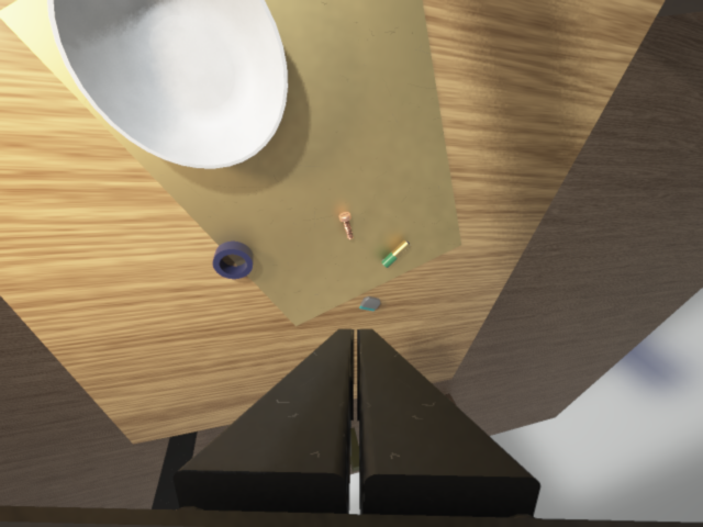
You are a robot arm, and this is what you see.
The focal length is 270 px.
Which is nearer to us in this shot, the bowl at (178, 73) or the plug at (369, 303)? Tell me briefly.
Should be the bowl.

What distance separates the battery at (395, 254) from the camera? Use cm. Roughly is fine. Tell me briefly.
41 centimetres from the camera.

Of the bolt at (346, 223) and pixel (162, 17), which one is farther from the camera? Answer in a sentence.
The bolt at (346, 223) sits farther back.

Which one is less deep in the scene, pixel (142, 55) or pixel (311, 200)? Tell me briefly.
Pixel (142, 55), I think.

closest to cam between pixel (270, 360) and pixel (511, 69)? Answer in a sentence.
Pixel (511, 69) is closest.

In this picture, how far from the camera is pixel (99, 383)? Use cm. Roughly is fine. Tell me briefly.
Somewhere near 43 centimetres.

